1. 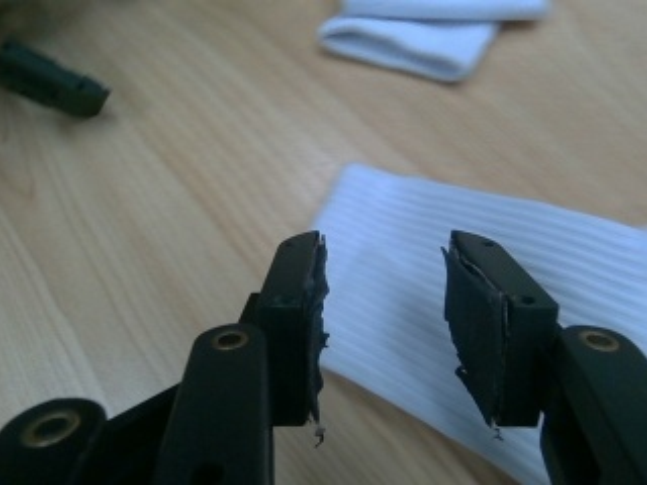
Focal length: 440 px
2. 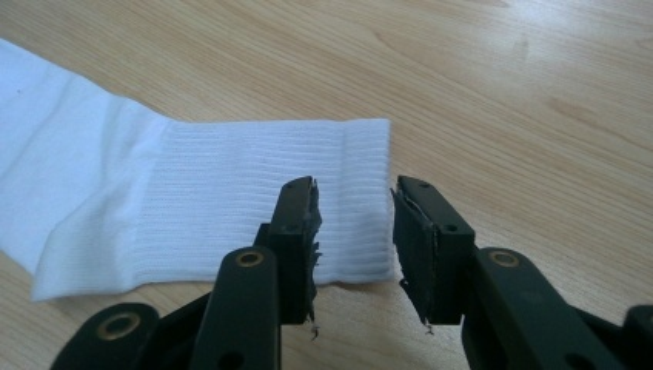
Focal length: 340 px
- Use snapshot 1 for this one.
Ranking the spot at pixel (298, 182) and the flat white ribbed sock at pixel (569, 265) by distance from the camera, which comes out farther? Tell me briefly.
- The spot at pixel (298, 182) is further.
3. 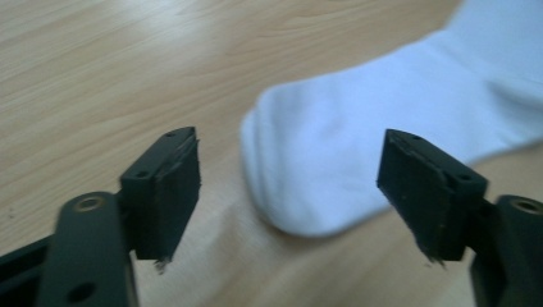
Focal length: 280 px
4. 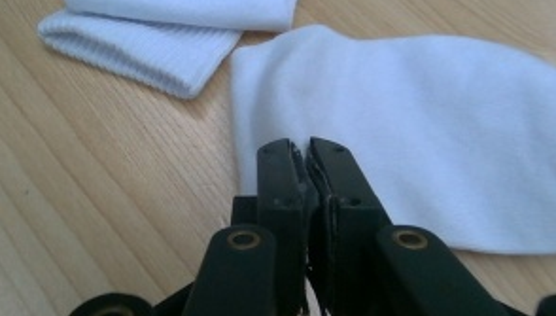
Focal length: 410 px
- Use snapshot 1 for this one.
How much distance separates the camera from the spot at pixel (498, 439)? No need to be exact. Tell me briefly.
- Around 12cm.
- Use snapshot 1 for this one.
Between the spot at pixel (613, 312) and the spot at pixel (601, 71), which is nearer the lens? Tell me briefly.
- The spot at pixel (613, 312), by the look of it.
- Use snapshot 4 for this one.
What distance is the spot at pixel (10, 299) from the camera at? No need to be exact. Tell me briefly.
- 13cm, roughly.
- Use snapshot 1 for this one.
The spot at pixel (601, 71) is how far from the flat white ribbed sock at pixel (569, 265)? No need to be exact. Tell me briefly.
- About 9cm.
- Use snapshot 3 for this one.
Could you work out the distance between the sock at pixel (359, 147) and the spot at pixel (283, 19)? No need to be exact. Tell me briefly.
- 11cm
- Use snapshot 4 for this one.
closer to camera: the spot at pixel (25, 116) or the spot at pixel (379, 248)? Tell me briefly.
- the spot at pixel (379, 248)
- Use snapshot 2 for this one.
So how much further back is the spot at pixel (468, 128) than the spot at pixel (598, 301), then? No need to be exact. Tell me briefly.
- Around 3cm, I think.
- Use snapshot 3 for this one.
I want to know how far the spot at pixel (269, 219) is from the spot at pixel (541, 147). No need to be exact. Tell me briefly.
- Approximately 16cm.
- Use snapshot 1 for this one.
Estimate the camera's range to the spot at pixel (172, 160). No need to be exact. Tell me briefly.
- Roughly 19cm.
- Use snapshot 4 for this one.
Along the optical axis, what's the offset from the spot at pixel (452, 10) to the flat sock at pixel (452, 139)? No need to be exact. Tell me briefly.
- That's about -5cm.
